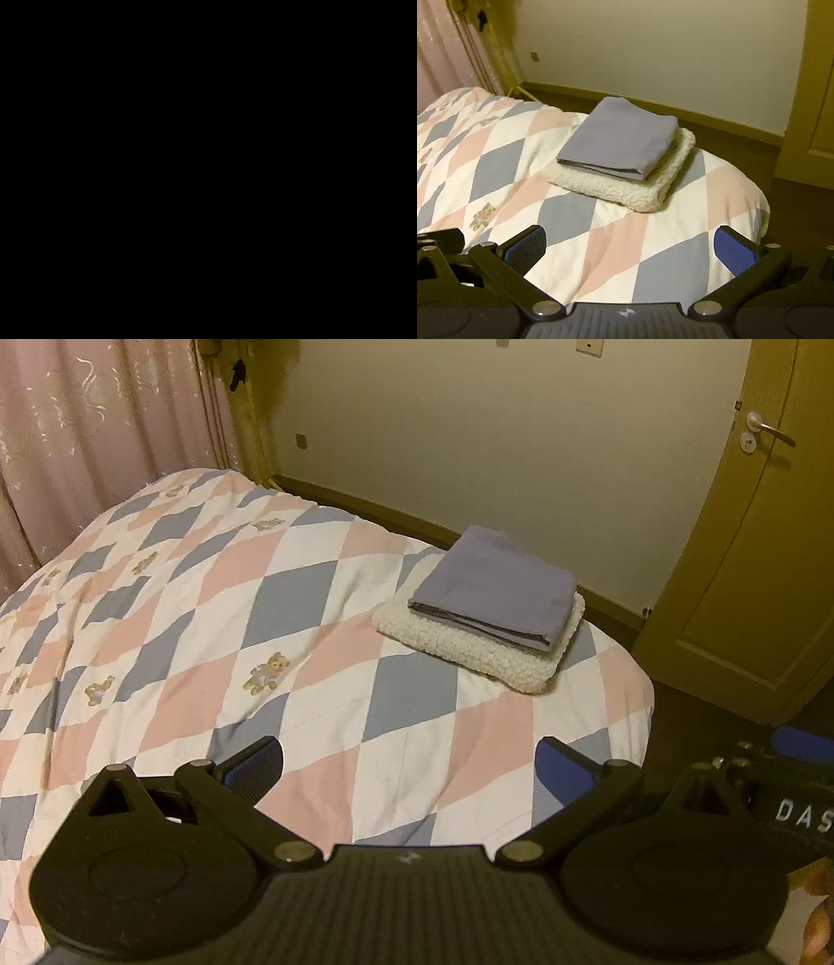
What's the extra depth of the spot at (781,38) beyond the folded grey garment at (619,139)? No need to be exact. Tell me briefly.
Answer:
45 cm.
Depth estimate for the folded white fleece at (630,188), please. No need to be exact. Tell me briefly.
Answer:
Somewhere near 52 cm.
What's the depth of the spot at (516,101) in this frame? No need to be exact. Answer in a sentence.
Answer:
It's 91 cm away.
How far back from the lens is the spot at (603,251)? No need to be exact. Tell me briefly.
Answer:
Close to 50 cm.
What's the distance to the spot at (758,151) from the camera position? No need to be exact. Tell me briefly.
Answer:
Somewhere near 140 cm.
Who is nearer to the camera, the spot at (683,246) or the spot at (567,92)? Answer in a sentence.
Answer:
The spot at (683,246) is nearer the lens.
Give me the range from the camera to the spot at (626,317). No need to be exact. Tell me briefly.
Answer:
Maybe 5 cm.
